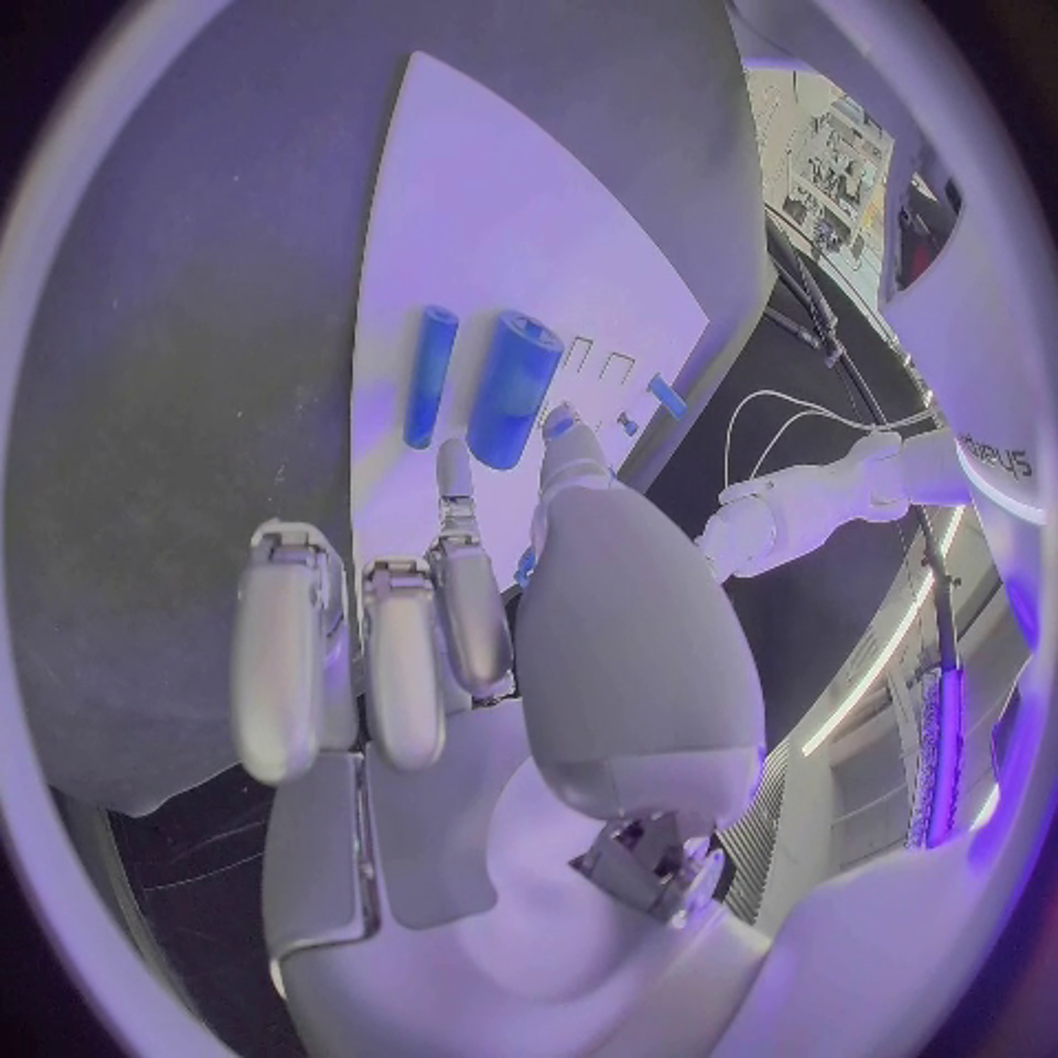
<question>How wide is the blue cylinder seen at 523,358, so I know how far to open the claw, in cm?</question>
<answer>About 2.9cm</answer>
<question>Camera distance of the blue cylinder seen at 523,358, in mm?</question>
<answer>About 117mm</answer>
